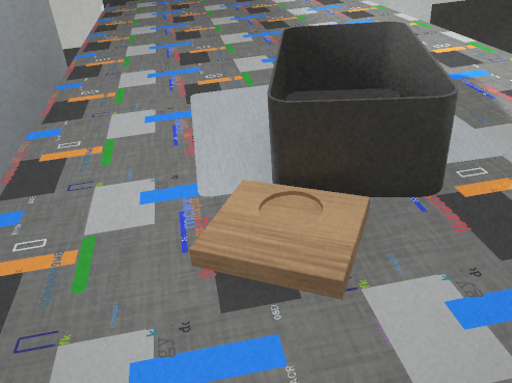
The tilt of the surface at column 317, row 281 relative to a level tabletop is 89 deg.
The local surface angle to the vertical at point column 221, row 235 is 90 deg.
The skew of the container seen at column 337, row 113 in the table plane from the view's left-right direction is 84 deg.
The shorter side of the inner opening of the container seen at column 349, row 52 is 13.2 cm.
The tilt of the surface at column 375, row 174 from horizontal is 90 deg.
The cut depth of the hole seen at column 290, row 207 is 0.4 cm.
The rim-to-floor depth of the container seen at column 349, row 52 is 7.8 cm.
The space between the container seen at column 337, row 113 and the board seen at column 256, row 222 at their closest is 0.6 cm.
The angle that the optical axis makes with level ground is 32 deg.
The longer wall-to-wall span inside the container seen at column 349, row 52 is 23.8 cm.
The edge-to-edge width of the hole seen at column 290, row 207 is 4.6 cm.
